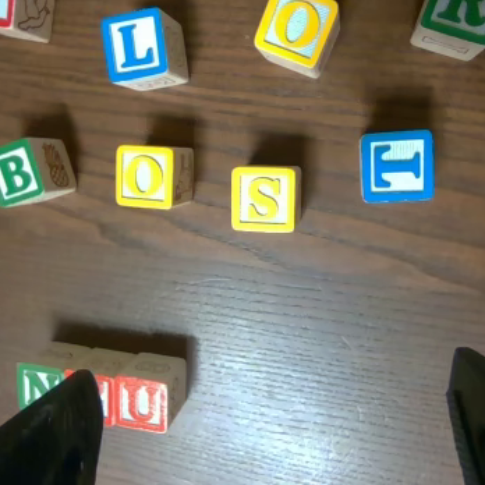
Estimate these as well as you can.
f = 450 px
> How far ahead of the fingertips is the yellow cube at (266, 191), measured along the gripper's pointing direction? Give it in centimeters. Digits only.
12.8
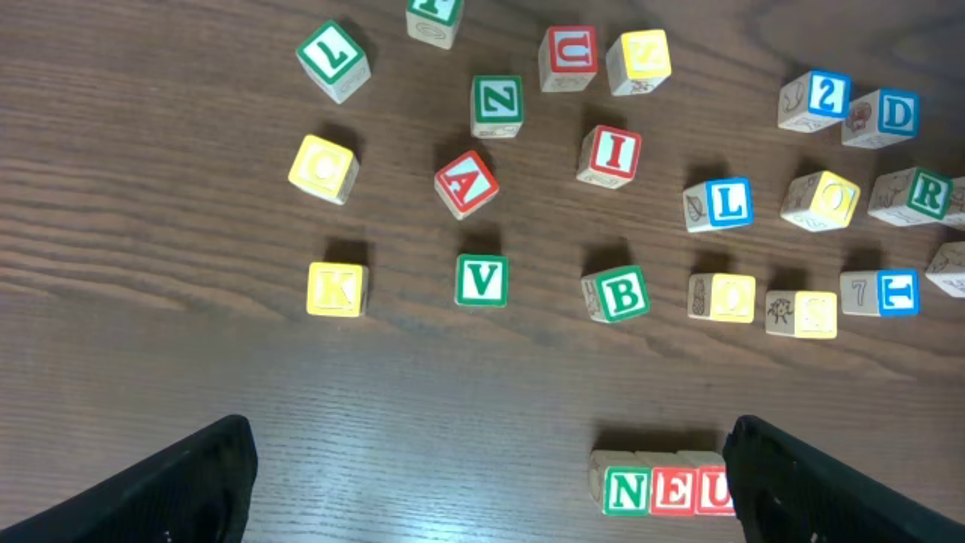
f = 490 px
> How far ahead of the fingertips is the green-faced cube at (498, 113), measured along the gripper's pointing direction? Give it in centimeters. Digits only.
24.0
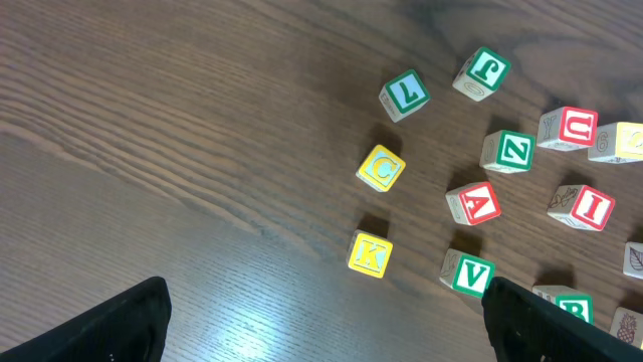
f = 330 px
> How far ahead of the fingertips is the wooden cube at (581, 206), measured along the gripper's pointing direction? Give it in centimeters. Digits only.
16.2
